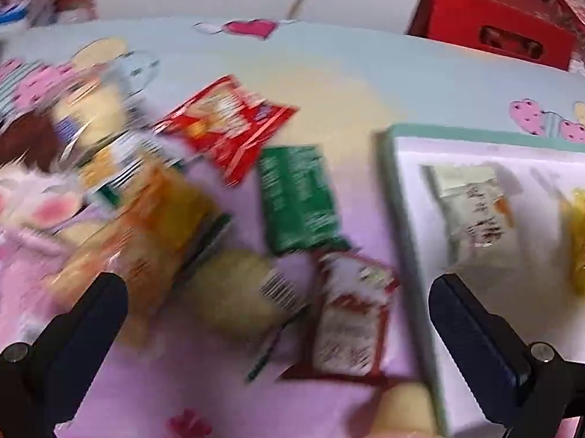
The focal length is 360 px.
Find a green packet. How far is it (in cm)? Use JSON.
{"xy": [301, 219], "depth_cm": 20.9}
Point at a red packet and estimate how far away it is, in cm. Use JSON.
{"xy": [224, 122], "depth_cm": 22.7}
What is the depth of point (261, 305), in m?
0.181
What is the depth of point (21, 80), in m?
0.283
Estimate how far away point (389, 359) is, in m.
0.184
